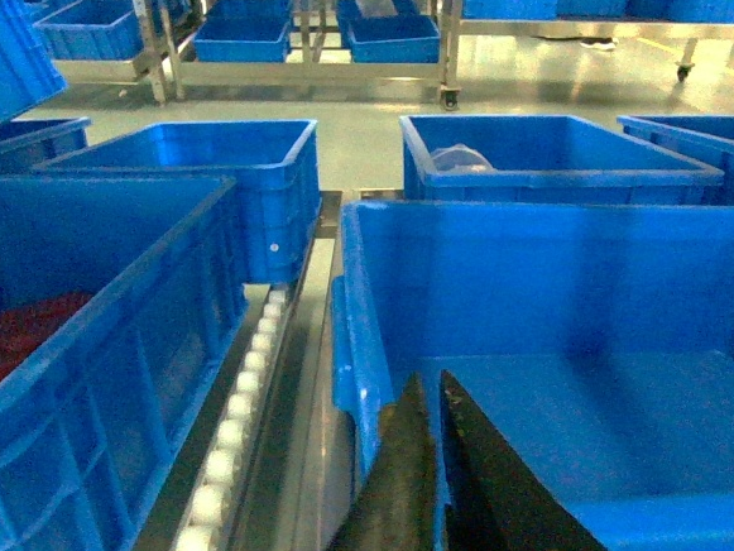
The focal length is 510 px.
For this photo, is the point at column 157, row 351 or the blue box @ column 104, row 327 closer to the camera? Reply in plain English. Between the point at column 157, row 351 and the blue box @ column 104, row 327, the lens is nearest to the blue box @ column 104, row 327.
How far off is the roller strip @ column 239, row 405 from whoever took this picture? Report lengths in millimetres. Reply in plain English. The roller strip @ column 239, row 405 is at a depth of 476 mm.
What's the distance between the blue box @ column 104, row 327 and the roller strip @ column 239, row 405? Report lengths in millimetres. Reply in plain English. In the real scene, the blue box @ column 104, row 327 and the roller strip @ column 239, row 405 are separated by 199 mm, point to point.
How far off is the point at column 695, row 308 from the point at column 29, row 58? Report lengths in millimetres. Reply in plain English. The straight-line distance between the point at column 29, row 58 and the point at column 695, row 308 is 1070 mm.
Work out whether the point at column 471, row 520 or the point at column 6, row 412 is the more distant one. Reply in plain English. Comparing how far the point at column 471, row 520 and the point at column 6, row 412 are from the camera, the farther is the point at column 6, row 412.
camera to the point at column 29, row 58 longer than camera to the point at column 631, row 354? yes
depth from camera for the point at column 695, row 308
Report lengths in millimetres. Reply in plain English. The point at column 695, row 308 is at a depth of 503 mm.
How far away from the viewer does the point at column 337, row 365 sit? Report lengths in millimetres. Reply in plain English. From where the picture was taken, the point at column 337, row 365 is about 268 mm away.
